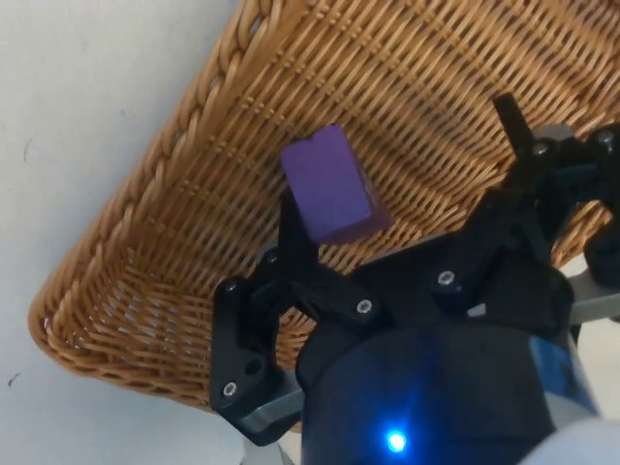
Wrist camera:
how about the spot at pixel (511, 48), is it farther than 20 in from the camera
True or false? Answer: false
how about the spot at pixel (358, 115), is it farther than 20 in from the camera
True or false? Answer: false
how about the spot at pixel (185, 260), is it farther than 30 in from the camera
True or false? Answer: false
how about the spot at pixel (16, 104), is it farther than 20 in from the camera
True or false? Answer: false
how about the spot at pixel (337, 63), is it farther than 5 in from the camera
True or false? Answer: true
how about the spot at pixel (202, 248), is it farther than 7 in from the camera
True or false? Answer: true
